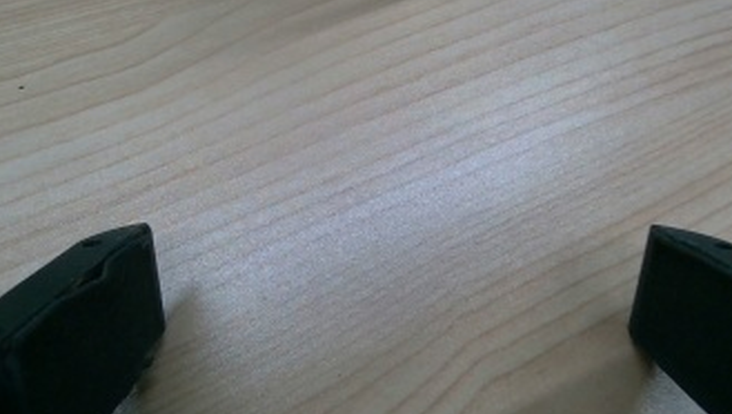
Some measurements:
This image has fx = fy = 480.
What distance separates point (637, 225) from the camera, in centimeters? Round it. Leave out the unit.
11
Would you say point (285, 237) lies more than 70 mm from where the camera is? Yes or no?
Yes
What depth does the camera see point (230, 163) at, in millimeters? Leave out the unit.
113
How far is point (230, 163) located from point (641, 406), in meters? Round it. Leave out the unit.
0.10
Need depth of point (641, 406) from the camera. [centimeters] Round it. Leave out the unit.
9
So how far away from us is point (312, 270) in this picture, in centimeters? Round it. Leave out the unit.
10
